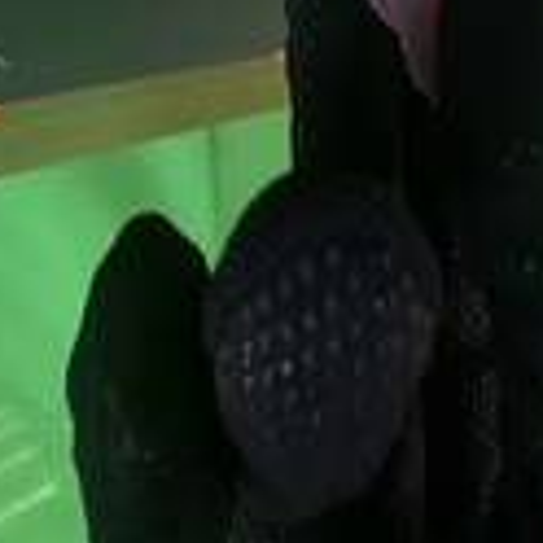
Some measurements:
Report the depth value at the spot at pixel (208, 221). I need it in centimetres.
118 centimetres
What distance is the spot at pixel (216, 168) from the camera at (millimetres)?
1180 millimetres
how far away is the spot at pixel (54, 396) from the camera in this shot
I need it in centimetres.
97 centimetres
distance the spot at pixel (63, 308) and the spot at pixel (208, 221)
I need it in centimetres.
33 centimetres
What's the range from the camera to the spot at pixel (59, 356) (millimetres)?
976 millimetres
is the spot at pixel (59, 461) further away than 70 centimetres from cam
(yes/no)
yes
